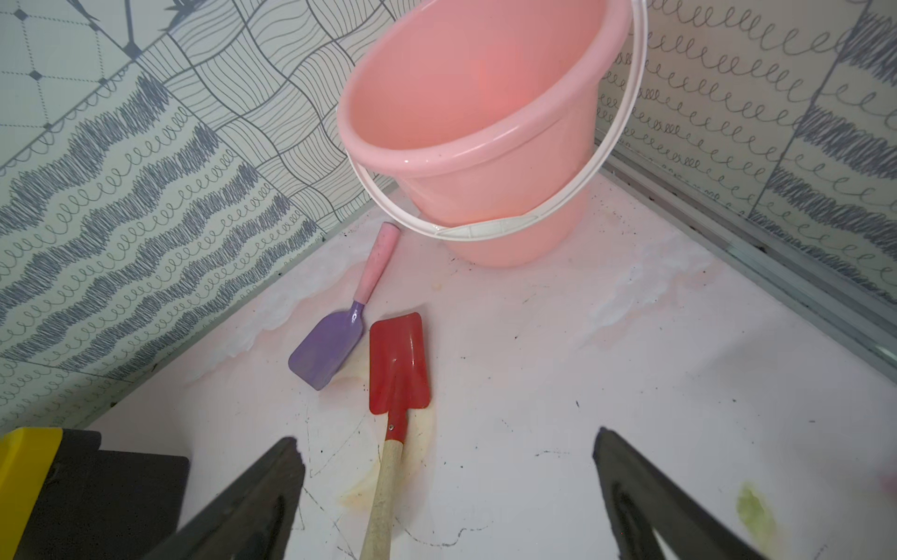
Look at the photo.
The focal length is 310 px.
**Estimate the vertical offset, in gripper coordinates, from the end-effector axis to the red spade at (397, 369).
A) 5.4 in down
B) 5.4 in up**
A) 5.4 in down

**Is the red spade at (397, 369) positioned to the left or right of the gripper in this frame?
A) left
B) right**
A) left

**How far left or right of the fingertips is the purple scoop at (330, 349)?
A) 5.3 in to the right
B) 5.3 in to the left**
B) 5.3 in to the left

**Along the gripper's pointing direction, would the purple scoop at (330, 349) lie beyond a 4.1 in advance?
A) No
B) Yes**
B) Yes

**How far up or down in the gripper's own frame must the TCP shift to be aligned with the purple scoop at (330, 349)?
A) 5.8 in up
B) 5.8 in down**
B) 5.8 in down

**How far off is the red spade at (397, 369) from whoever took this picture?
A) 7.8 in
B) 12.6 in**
B) 12.6 in

